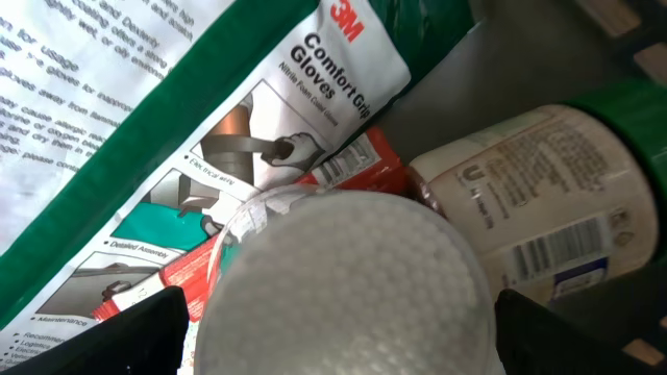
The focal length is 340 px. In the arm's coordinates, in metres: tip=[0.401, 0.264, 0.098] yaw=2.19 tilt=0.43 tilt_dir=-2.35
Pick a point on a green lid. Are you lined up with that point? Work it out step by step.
Green lid: at (628, 105)
Where the gripper would land: (331, 307)
Error right in the picture ≈ 0.094 m
Error up in the picture ≈ 0.061 m
Picture right, in the arm's axes = (cos(yaw), sin(yaw)) = (cos(2.19), sin(2.19)) = (-0.580, 0.814)
Picture up, in the arm's axes = (-sin(yaw), cos(yaw)) = (-0.814, -0.580)
Move = error right · picture right + error up · picture up = 0.094 · (-0.580, 0.814) + 0.061 · (-0.814, -0.580) = (-0.104, 0.041) m
Target = tip + move = (0.401, 0.264) + (-0.104, 0.041) = (0.297, 0.305) m
Distance to move = √((-0.104)² + 0.041²) = 0.112 m
Lined up (within 0.02 m)? 0.112 ≥ 0.02, so no
